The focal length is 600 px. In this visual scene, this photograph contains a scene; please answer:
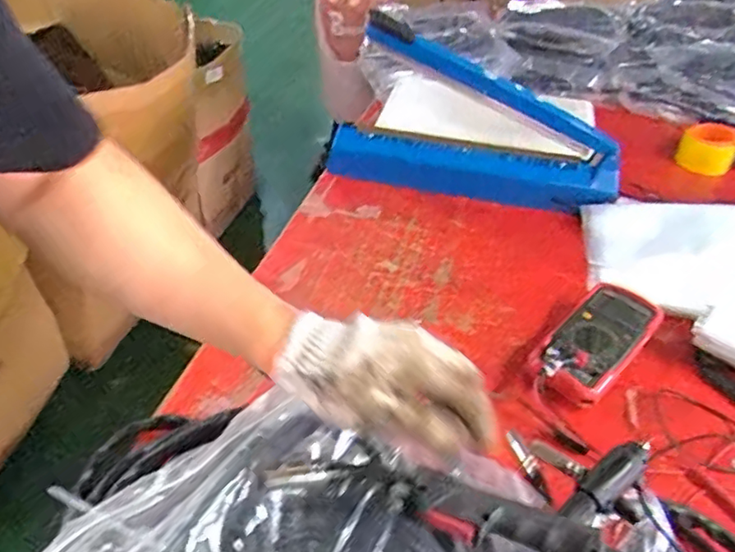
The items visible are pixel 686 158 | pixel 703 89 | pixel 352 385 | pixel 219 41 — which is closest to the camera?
pixel 352 385

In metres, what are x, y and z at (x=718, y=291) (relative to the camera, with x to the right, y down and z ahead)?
(0.549, 0.024, 0.950)

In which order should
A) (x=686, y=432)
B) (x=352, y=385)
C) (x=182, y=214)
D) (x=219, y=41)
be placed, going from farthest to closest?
(x=219, y=41) > (x=686, y=432) > (x=182, y=214) > (x=352, y=385)

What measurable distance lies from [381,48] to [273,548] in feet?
2.633

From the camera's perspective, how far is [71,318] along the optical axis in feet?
5.052

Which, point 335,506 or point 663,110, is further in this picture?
point 663,110

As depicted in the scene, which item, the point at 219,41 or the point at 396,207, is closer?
the point at 396,207

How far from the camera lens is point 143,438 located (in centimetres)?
66.5

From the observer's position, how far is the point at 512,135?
1025 mm

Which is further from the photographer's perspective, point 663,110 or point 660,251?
point 663,110

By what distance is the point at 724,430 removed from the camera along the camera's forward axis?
72.1cm

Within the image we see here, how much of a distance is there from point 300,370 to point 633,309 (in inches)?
21.50

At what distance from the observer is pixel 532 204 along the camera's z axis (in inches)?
42.77

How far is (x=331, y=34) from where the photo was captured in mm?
1692

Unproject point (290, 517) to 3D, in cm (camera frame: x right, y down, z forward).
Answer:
(-6.3, 19.5, 48.2)

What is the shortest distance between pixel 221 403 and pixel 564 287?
1.695ft

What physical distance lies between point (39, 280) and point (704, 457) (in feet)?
4.547

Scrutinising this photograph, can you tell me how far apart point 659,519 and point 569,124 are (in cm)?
62.7

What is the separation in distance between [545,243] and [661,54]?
57.7 cm

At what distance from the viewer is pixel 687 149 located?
118.4 centimetres

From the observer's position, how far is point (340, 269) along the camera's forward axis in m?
0.943

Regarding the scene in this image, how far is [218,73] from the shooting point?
183.5 cm

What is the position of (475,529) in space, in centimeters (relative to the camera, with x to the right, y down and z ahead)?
(8.3, 19.6, 46.5)
